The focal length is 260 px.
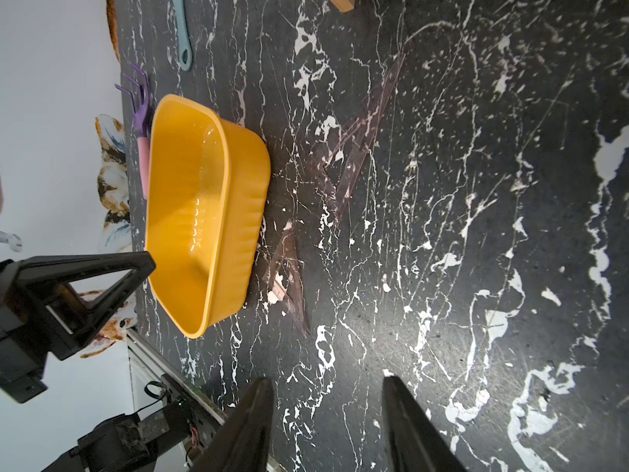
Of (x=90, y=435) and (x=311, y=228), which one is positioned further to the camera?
(x=90, y=435)

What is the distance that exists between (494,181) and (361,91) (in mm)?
130

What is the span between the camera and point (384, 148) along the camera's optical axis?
0.221 metres

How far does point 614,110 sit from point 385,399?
0.609 ft

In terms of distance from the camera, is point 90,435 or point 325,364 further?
point 90,435

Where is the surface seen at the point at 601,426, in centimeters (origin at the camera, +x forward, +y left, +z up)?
(14.7, -17.2, -10.6)

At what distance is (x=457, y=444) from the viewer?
0.202 metres

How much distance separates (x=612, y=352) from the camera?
14.2 centimetres

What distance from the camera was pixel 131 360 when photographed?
705 millimetres

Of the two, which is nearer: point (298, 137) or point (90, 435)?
point (298, 137)

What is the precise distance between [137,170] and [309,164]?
1.539 feet

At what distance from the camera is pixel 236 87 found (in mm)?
340

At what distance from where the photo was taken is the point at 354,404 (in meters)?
0.264

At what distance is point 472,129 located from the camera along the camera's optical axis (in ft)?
0.584

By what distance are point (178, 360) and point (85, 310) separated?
348 millimetres

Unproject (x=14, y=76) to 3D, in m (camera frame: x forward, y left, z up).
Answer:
(0.515, 0.547, 0.273)

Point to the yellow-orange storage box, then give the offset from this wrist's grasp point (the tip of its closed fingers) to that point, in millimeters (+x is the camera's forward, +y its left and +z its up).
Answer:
(243, 184), offset (184, 78, 101)

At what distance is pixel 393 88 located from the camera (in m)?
0.212
